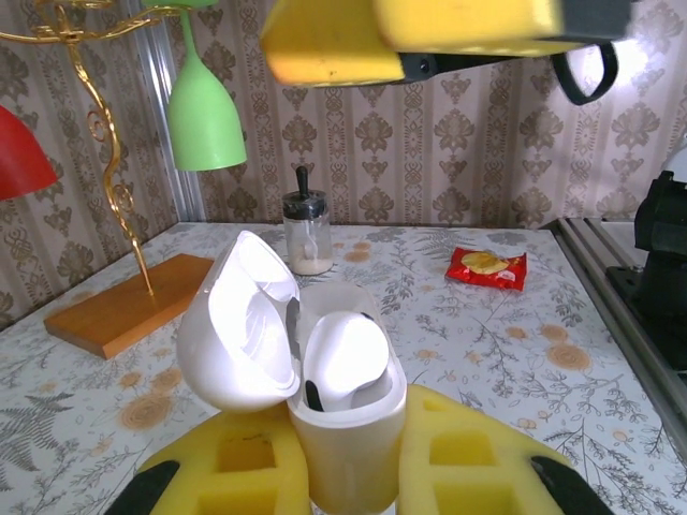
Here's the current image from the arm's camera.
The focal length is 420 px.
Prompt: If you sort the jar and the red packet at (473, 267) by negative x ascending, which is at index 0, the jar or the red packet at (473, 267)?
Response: The red packet

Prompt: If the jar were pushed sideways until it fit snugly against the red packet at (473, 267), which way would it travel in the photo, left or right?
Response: Right

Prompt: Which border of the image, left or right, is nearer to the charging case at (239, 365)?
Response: Left

